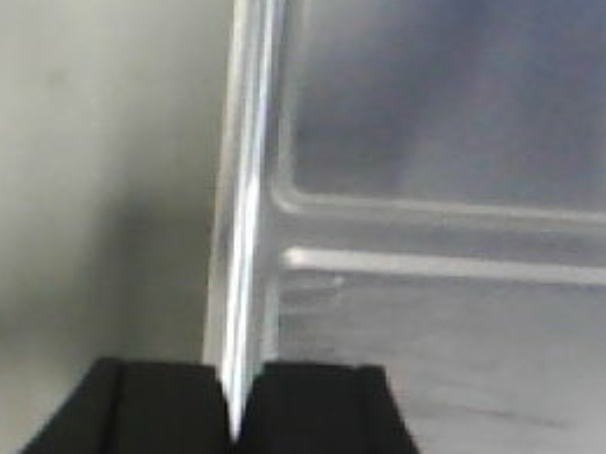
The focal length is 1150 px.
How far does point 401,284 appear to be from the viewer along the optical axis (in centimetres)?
16.7

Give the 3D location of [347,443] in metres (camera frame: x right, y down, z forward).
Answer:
(0.004, 0.019, 0.102)

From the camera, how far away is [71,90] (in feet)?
0.53

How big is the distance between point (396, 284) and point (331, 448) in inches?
2.67

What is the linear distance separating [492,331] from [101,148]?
0.203ft

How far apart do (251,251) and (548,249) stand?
1.67 inches

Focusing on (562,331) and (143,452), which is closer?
(143,452)

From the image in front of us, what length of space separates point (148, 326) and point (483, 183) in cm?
5.2

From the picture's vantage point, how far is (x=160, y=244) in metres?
0.16

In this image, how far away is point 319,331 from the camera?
6.55 inches

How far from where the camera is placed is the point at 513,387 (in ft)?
0.56

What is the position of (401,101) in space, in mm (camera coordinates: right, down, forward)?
(14, -17, 162)

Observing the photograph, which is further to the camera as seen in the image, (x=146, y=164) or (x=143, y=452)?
(x=146, y=164)

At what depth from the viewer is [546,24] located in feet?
0.53

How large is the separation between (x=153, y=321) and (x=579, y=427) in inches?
2.51

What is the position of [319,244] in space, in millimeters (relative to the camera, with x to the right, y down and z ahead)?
(2, 2, 164)

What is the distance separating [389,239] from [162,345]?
36 millimetres

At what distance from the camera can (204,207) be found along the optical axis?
0.538 feet

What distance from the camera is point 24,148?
161mm

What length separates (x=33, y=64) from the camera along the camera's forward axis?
0.521 ft
